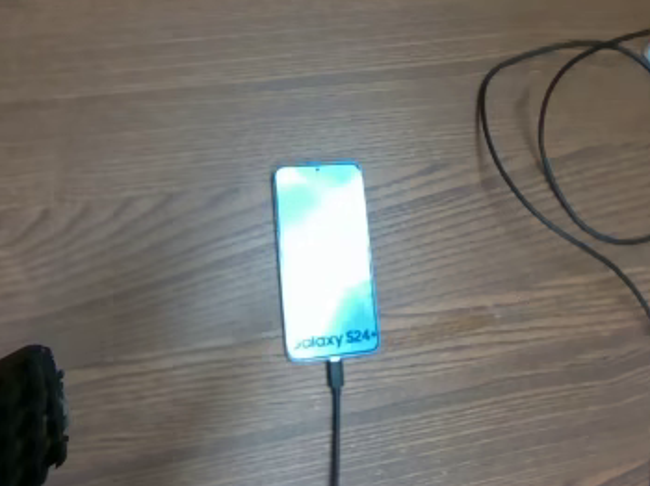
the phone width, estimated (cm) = 7.5
